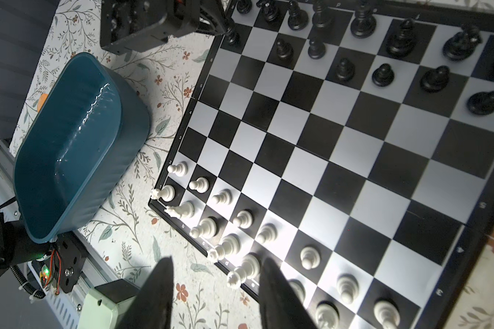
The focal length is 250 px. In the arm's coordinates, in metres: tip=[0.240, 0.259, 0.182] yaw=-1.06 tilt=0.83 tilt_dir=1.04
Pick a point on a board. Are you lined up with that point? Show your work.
Board: at (379, 175)
Where the gripper would land if lowered vertically: (297, 223)
Gap right in the picture ≈ 0.069 m
Gap up in the picture ≈ 0.038 m
Picture right, in the arm's axes = (cos(yaw), sin(yaw)) = (cos(-1.06), sin(-1.06)) = (0.489, -0.872)
Picture up, in the arm's axes = (-sin(yaw), cos(yaw)) = (0.872, 0.489)
Move = gap right * picture right + gap up * picture up = 0.069 * (0.489, -0.872) + 0.038 * (0.872, 0.489) = (0.067, -0.042) m
Target = tip + move = (0.240, 0.259) + (0.067, -0.042) = (0.307, 0.217) m
Distance to move = sqrt(0.067^2 + (-0.042)^2) = 0.079 m
Lined up (within 0.02 m)? 0.079 >= 0.02, so no
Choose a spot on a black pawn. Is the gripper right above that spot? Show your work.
Black pawn: at (482, 104)
Where the gripper would land if lowered vertically: (297, 223)
Gap right in the picture ≈ 0.135 m
Gap up in the picture ≈ 0.081 m
Picture right, in the arm's axes = (cos(yaw), sin(yaw)) = (cos(-1.06), sin(-1.06)) = (0.489, -0.872)
Picture up, in the arm's axes = (-sin(yaw), cos(yaw)) = (0.872, 0.489)
Move = gap right * picture right + gap up * picture up = 0.135 * (0.489, -0.872) + 0.081 * (0.872, 0.489) = (0.137, -0.078) m
Target = tip + move = (0.240, 0.259) + (0.137, -0.078) = (0.377, 0.181) m
Distance to move = sqrt(0.137^2 + (-0.078)^2) = 0.158 m
Lined up (within 0.02 m)? 0.158 >= 0.02, so no
